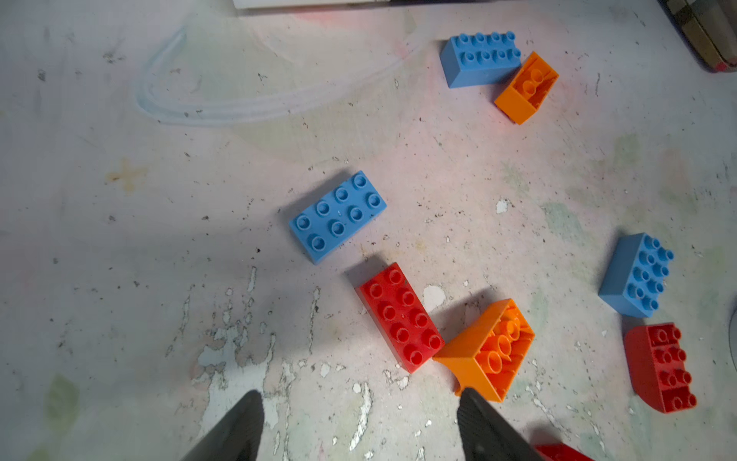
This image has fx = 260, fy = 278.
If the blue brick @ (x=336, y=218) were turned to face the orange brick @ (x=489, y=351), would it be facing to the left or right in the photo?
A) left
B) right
B

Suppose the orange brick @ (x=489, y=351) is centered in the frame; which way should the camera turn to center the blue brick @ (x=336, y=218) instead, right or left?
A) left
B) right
A

